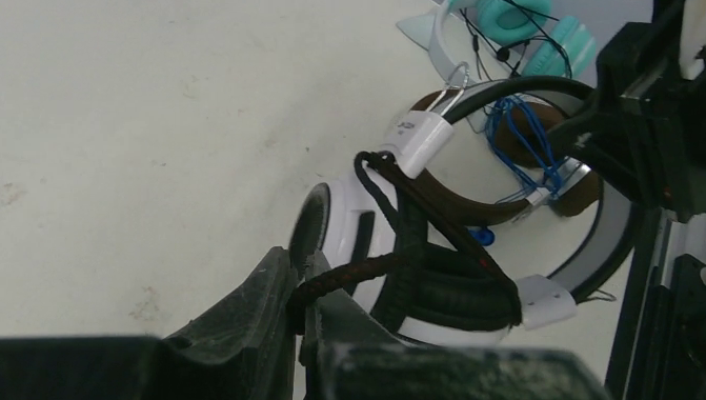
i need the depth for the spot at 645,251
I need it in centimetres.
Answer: 51.6
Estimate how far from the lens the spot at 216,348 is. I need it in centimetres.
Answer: 6.9
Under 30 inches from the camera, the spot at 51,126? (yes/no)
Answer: Yes.
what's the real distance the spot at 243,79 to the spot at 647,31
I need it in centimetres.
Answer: 35.0
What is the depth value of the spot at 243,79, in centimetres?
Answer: 45.1
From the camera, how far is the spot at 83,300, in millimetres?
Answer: 310
